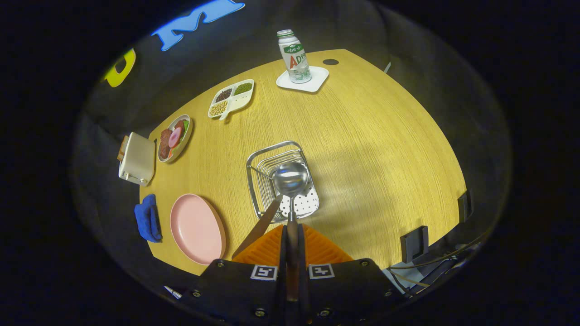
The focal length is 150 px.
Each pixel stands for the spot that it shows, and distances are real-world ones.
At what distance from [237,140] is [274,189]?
6.94 inches

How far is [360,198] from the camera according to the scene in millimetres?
229

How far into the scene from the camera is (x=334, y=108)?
298 mm

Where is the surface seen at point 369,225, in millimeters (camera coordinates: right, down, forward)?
(128, 109, 209)

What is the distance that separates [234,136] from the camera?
340mm

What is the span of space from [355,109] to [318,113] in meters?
0.085

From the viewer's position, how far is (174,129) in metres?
0.427

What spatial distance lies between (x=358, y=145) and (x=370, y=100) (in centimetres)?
15.0

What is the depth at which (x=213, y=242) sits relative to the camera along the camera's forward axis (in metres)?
0.253

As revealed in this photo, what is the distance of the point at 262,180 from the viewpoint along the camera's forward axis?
24.1cm

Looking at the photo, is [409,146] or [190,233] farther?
[190,233]

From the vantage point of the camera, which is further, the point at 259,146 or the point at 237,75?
the point at 237,75

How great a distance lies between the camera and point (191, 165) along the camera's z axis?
34.9 centimetres

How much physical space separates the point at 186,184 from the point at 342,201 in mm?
394

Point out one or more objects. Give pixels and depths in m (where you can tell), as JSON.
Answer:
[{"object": "spoon", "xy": [290, 179]}, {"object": "cream toaster", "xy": [137, 158]}, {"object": "bottle", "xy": [294, 56]}, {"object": "blue cloth", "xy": [147, 217]}, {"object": "fork", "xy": [256, 231]}, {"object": "pink plate", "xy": [197, 228], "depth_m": 0.273}]

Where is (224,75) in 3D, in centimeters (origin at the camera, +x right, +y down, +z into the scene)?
(-29.2, -45.6, 45.6)

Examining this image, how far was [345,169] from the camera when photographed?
0.251m

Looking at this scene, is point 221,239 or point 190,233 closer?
point 221,239
